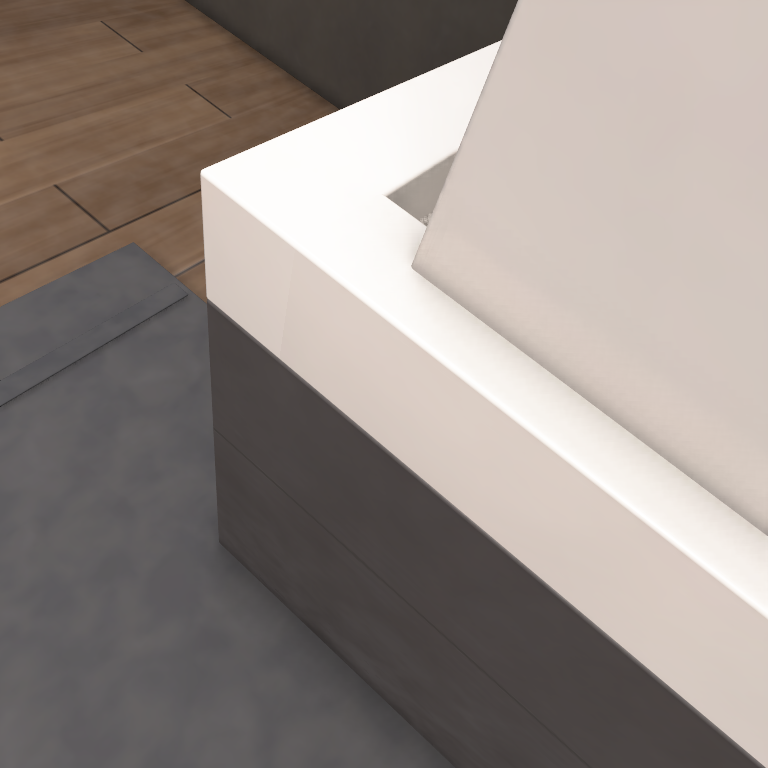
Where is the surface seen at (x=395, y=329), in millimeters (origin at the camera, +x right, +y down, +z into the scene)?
(4, -18, 170)

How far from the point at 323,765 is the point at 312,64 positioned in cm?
122.9

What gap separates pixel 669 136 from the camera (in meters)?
0.114

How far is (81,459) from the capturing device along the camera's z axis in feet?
1.905

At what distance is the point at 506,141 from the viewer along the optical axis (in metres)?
0.137

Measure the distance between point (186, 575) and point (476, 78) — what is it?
0.523 m

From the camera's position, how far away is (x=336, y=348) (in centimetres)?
19.9

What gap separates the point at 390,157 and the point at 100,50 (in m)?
1.157

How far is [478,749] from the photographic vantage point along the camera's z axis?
0.418 metres

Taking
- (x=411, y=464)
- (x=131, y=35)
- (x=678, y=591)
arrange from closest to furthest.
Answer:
(x=678, y=591), (x=411, y=464), (x=131, y=35)

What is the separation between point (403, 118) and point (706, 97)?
157mm

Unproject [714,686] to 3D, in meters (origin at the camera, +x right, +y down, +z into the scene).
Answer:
(0.115, 0.105, 0.179)

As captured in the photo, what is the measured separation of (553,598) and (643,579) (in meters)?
0.050

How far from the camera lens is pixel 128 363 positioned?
65.8cm

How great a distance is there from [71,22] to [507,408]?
136.5 cm

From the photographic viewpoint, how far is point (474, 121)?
139 mm

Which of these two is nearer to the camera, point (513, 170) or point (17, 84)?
point (513, 170)

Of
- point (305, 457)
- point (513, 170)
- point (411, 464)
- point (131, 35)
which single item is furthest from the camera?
point (131, 35)

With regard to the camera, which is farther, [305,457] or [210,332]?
[305,457]

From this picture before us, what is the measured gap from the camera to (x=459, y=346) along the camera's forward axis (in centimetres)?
17.0

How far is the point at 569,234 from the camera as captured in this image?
0.141m

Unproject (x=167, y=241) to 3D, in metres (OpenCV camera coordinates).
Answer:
(-0.343, -0.226, 0.815)
